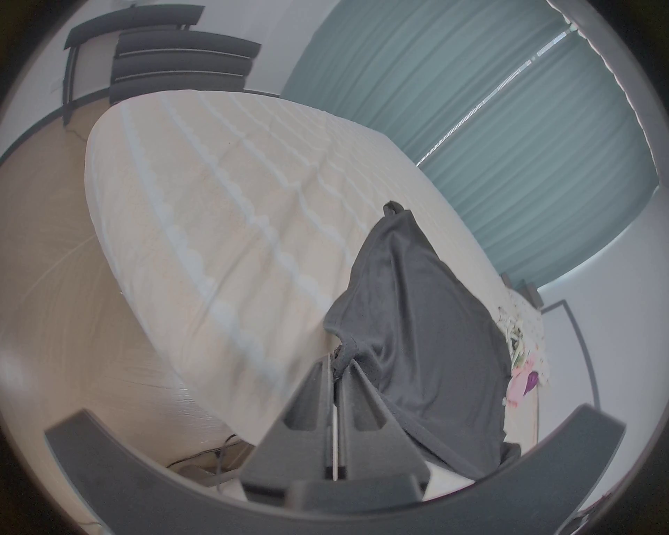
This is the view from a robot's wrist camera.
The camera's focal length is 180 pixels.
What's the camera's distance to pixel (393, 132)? 51.0 inches
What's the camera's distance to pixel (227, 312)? 4.8 inches
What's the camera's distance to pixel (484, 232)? 51.0 inches
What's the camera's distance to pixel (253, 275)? 5.8 inches
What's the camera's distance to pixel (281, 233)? 7.3 inches
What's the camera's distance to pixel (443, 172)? 49.5 inches
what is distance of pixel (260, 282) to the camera 5.8 inches
